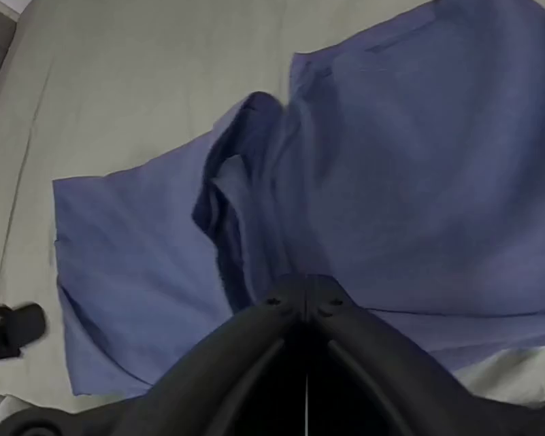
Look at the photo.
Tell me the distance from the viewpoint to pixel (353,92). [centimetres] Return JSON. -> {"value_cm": 21.1}
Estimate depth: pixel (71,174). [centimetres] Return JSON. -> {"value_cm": 41.1}
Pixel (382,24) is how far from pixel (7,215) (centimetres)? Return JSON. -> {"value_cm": 58.9}
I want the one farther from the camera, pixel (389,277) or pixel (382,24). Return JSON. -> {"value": "pixel (382,24)"}
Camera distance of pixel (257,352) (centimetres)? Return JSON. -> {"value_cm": 7.8}
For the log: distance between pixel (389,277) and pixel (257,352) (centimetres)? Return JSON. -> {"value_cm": 11.9}
